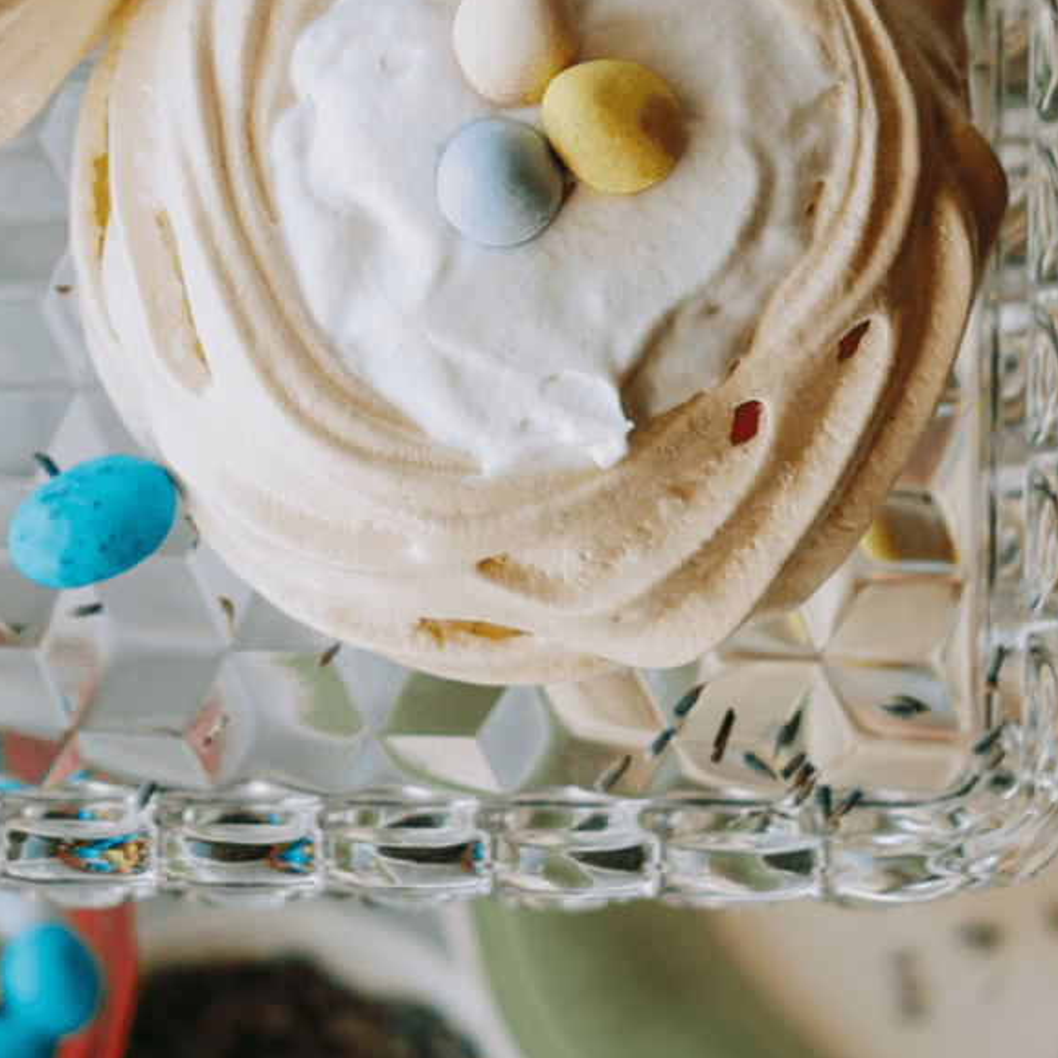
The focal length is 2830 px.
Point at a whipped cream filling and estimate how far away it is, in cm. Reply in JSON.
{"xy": [603, 254], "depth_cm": 33.7}
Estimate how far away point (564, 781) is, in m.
0.399
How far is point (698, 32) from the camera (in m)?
0.341
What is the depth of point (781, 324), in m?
0.344
